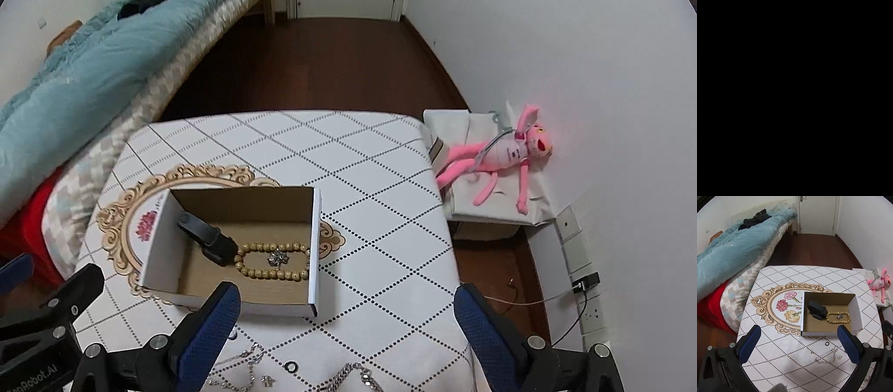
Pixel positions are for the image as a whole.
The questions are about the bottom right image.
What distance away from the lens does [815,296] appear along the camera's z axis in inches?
11.02

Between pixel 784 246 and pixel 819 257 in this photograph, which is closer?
pixel 819 257

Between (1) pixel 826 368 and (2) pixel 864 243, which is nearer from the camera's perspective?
(1) pixel 826 368

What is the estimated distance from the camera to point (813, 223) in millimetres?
1608

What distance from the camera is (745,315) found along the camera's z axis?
12.14 inches

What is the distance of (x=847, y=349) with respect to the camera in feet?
0.232

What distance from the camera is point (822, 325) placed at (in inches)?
10.86

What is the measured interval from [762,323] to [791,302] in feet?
0.416

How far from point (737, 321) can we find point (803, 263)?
3.462 feet

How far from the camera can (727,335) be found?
651mm

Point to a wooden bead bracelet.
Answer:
[838, 317]

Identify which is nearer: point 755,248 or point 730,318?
point 730,318

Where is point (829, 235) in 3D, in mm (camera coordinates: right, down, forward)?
(816, -1423, 1816)

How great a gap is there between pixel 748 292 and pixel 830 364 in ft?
1.485

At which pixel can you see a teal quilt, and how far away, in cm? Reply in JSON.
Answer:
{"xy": [727, 256], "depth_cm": 32.5}

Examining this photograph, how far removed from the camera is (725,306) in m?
0.310

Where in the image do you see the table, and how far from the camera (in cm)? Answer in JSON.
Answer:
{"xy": [783, 354], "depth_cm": 23.1}

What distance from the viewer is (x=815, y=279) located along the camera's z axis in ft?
1.278

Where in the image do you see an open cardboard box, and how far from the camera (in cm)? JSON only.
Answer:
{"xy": [856, 312], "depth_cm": 24.1}

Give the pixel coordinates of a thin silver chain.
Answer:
(825,357)

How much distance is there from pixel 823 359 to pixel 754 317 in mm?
272

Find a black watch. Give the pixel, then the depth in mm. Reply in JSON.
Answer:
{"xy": [816, 309], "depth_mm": 260}

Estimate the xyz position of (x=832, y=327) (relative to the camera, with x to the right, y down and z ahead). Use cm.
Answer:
(12.2, 10.7, 26.8)
